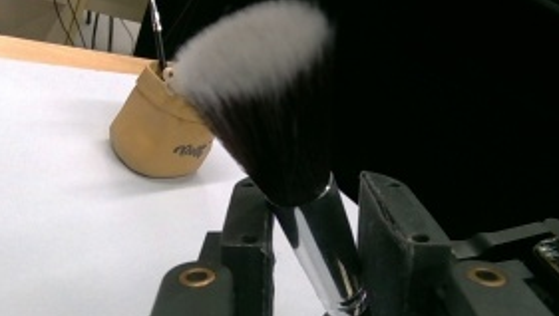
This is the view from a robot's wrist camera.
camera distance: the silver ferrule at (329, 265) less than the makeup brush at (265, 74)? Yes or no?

No

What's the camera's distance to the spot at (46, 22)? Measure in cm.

Approx. 158.1 cm

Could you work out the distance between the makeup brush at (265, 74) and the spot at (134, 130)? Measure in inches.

Approx. 11.6 in

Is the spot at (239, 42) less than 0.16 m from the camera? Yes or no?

Yes

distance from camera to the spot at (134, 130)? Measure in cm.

Approx. 34.1 cm

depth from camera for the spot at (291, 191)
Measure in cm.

Approx. 8.2 cm

